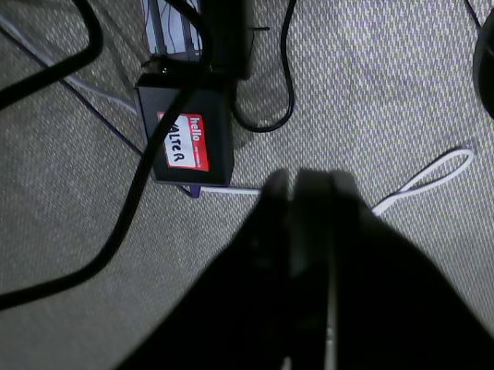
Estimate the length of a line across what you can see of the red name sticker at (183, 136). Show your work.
Real span ≈ 6.4 cm
Edge pixels: (181, 115), (188, 168)
Apparent span = sqrt((188 - 181)^2 + (168 - 115)^2) = 53 px
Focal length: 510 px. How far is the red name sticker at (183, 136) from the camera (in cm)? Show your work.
Distance = focal length * real span / apparent span = 510 * 6.4 / 53 = 61.6 cm
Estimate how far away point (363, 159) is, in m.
0.71
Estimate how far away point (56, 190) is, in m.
0.76
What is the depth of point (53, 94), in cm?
64.5
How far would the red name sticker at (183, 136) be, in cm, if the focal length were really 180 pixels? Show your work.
Distance = focal length * real span / apparent span = 180 * 6.4 / 53 = 21.7 cm
